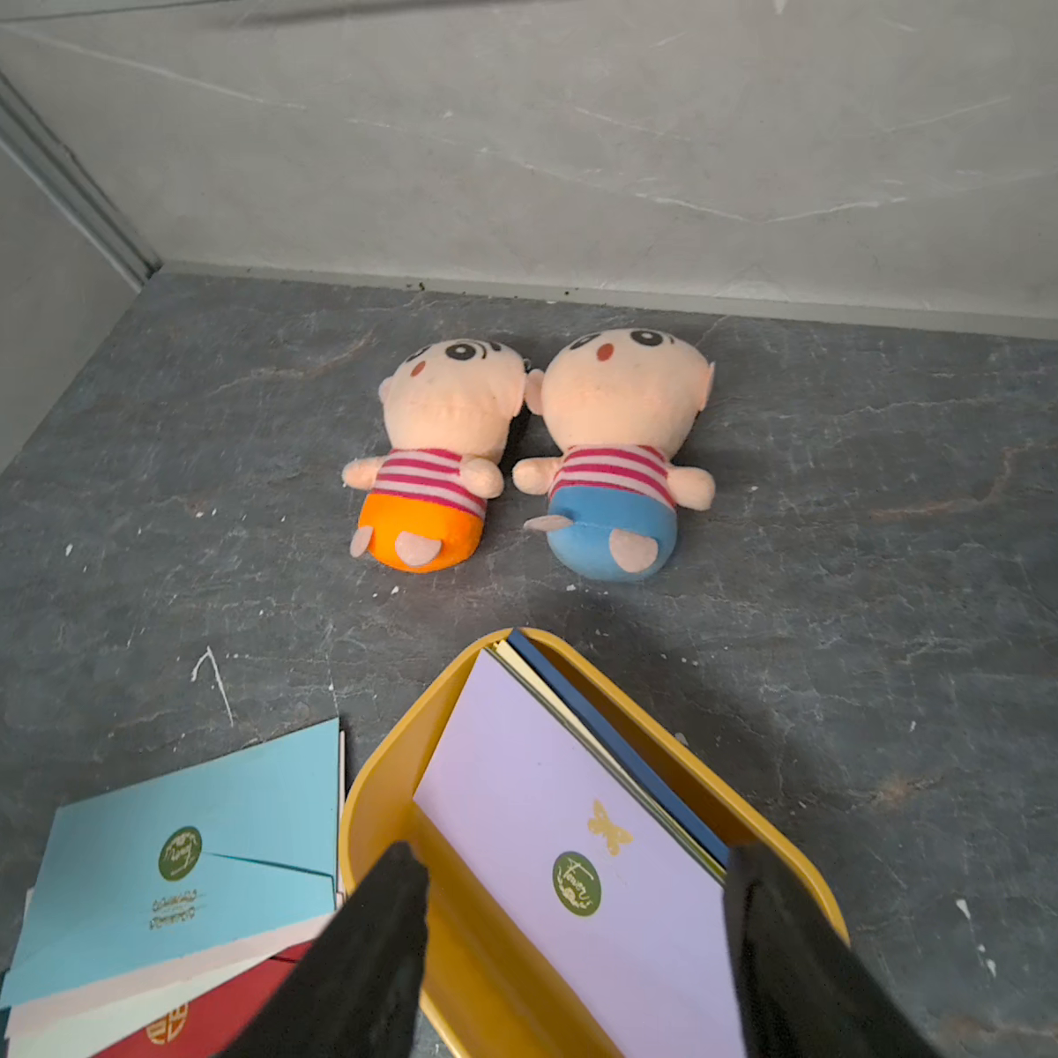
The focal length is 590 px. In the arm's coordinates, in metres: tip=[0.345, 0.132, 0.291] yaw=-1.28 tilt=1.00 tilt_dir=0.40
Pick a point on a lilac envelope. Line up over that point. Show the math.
Lilac envelope: pixel (618, 912)
Where the gripper would land: (660, 894)
Gap right in the image ~ -0.021 m
Gap up in the image ~ -0.007 m
Image right, in the arm's axes = (cos(yaw), sin(yaw)) = (cos(-1.28), sin(-1.28)) = (0.287, -0.958)
Image up, in the arm's axes = (-sin(yaw), cos(yaw)) = (0.958, 0.287)
Move = gap right * image right + gap up * image up = -0.021 * (0.287, -0.958) + (-0.007) * (0.958, 0.287) = (-0.013, 0.018) m
Goal = tip + move = (0.345, 0.132) + (-0.013, 0.018) = (0.332, 0.150) m
Length of the move = sqrt((-0.013)**2 + 0.018**2) = 0.022 m
Already lined up (within 0.02 m)? 0.022 >= 0.02, so no
